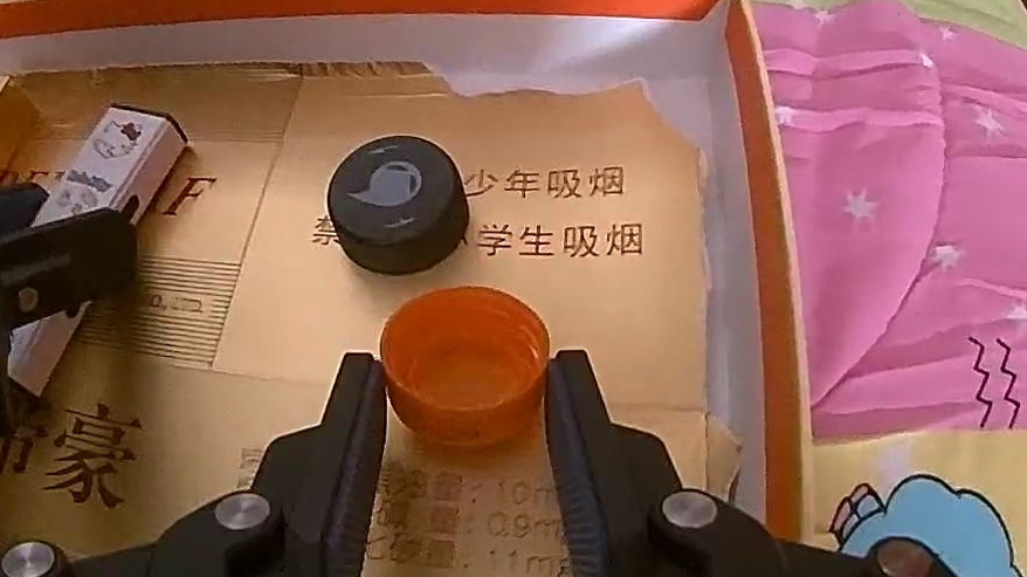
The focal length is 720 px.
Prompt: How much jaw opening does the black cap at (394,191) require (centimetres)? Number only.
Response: 3

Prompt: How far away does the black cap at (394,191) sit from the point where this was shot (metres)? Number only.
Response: 0.15

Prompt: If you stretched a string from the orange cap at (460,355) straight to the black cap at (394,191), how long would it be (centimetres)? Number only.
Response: 4

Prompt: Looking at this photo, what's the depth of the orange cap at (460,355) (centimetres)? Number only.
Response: 13

